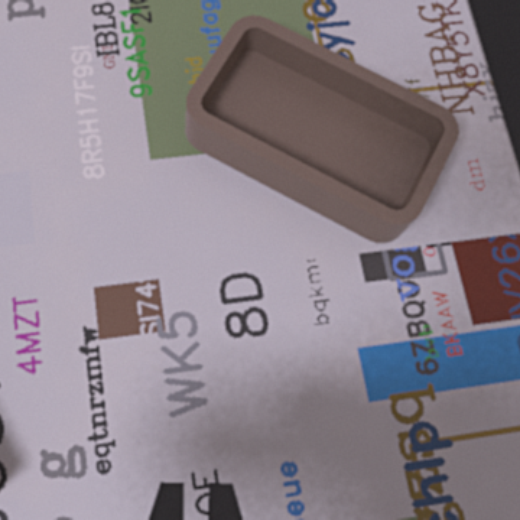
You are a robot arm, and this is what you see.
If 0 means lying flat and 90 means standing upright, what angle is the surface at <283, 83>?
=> 0°
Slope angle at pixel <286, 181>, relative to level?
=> 90°
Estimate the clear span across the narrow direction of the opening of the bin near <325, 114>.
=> 37 mm
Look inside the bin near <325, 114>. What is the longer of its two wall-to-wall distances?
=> 74 mm
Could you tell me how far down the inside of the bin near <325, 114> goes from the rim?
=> 14 mm
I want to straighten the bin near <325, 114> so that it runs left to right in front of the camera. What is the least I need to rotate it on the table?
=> 28°
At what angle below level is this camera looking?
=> 71°
